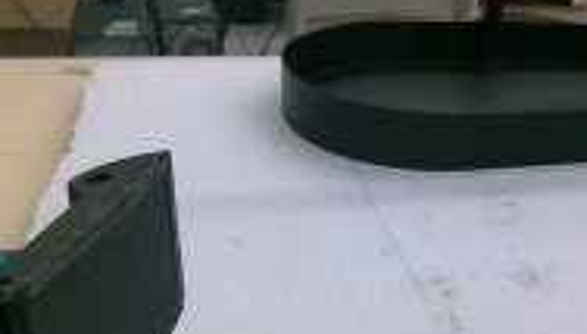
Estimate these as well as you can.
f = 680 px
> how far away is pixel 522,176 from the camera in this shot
Around 12.7 in.
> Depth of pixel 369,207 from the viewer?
It's about 11.7 in away.
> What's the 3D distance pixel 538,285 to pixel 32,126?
Straight line: 11.8 in.
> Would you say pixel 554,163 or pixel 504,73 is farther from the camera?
Pixel 504,73, I'd say.
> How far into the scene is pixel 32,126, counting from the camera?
The camera is 16.2 in from pixel 32,126.
